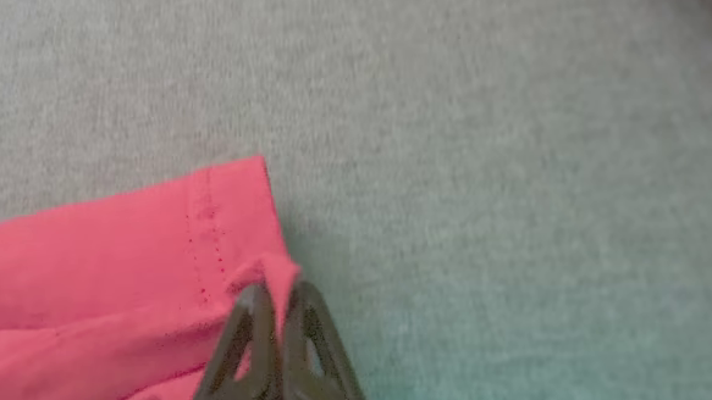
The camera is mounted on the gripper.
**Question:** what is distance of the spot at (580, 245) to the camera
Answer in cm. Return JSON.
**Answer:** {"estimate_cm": 13.7}

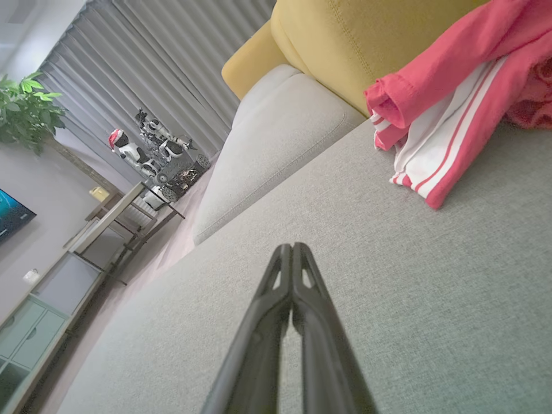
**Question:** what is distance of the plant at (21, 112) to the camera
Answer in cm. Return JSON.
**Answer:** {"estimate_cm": 287.4}

